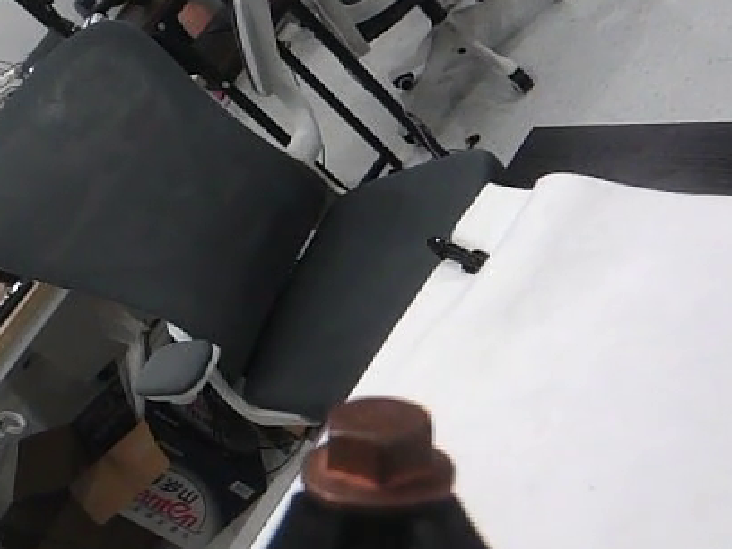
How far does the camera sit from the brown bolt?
10.7 centimetres
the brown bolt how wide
1.8 centimetres
